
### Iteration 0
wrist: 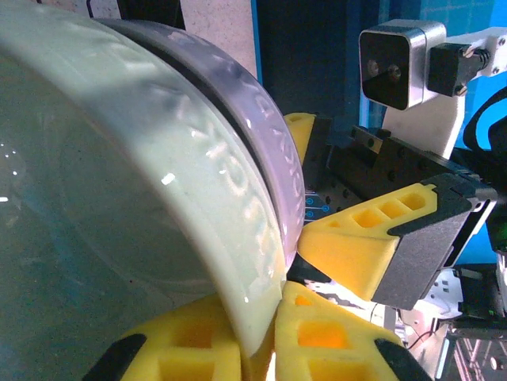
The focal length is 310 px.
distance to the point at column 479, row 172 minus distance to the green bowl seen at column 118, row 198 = 9.9 cm
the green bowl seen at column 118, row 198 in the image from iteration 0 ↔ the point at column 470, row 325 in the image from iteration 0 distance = 48.6 cm
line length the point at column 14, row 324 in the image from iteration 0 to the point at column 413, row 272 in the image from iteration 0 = 16.0 cm

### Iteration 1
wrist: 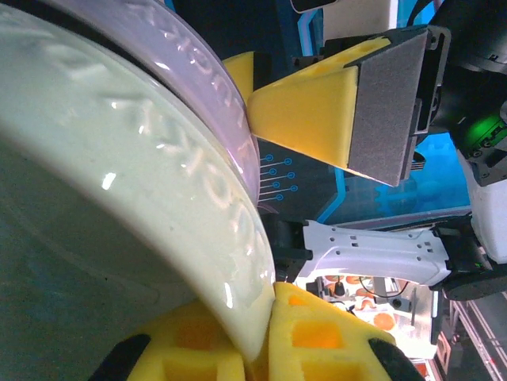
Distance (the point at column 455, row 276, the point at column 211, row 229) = 44.2 cm
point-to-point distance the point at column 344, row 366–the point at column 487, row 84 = 24.3 cm

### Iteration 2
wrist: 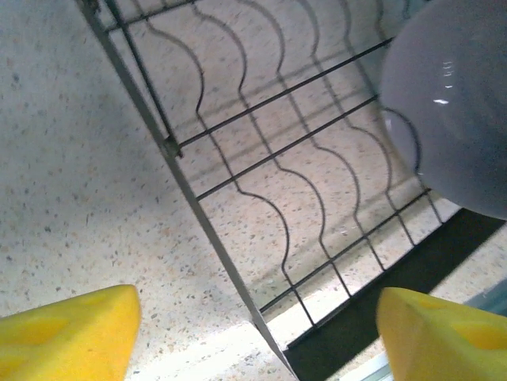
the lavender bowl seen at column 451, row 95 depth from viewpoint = 26.2 cm
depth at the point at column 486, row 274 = 30.0 cm
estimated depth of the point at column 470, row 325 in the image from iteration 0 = 40.9 cm
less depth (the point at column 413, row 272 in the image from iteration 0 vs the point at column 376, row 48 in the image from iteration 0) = the point at column 413, row 272 in the image from iteration 0
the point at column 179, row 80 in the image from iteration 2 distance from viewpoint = 23.8 cm
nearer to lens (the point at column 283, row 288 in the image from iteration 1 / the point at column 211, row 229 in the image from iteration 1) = the point at column 211, row 229 in the image from iteration 1
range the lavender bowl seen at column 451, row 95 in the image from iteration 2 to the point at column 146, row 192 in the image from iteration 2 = 26.4 cm
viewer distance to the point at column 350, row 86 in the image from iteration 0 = 63.1 cm
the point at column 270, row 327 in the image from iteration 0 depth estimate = 6.9 cm
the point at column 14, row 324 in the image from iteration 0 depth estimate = 11.2 cm
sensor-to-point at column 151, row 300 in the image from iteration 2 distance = 21.8 cm
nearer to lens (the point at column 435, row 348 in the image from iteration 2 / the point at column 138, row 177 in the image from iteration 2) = the point at column 435, row 348 in the image from iteration 2
